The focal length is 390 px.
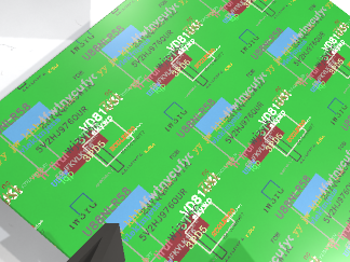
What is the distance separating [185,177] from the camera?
0.621 feet

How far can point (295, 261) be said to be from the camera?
17.5 cm

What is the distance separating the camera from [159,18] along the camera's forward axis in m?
0.224

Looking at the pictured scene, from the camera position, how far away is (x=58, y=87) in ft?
0.670

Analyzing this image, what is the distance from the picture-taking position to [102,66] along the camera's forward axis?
0.210m

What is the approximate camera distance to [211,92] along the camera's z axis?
20.8cm

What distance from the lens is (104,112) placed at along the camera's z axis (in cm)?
20.0
